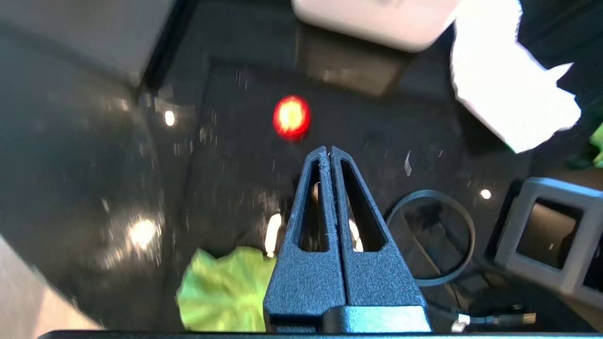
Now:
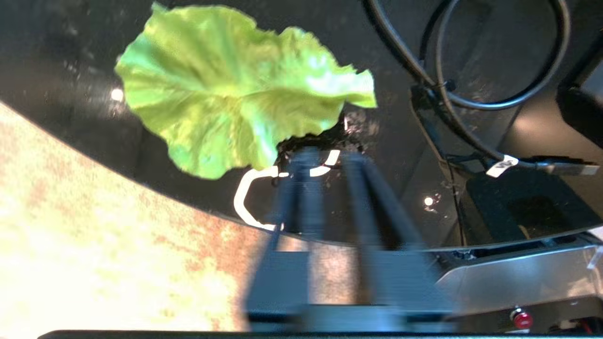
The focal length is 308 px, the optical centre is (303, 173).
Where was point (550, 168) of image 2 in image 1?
[496, 323]
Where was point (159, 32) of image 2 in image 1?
[199, 268]
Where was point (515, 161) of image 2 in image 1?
[468, 320]
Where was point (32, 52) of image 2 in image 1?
[116, 289]
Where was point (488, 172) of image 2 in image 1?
[450, 328]
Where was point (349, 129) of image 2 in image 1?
hidden
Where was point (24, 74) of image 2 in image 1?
[109, 305]
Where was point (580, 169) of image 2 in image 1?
[520, 320]
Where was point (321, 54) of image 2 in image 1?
hidden
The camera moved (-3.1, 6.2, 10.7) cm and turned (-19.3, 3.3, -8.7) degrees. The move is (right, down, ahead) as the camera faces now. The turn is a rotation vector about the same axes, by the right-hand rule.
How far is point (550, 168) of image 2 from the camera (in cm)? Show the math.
In image 1: (496, 323)
Lens distortion: small
With the camera's turn undone = (496, 323) rotated by (19.3, -3.3, 8.7) degrees = (440, 229)
Parallax in x = 440 - 550 = -110 px
Pixels from centre = 440 - 303 = 137 px
Depth = (focal length × move right - pixels from centre × move ahead) / parallax = (308 × (-3.1) - 137 × 10.7) / (-110) = (-954.8 - 1465.9) / (-110) = -2420.7 / (-110) = 22.0 cm
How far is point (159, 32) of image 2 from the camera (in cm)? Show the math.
In image 1: (199, 268)
Lens distortion: small
With the camera's turn undone = (199, 268) rotated by (19.3, -3.3, 8.7) degrees = (178, 145)
Parallax in y = 145 - 32 = 113 px
Pixels from centre = 145 - 173 = -28 px
Depth = (focal length × move down - pixels from centre × move ahead) / parallax = (308 × 6.2 - (-28) × 10.7) / 113 = (1909.6 - (-299.6)) / 113 = 2209.2 / 113 = 19.6 cm
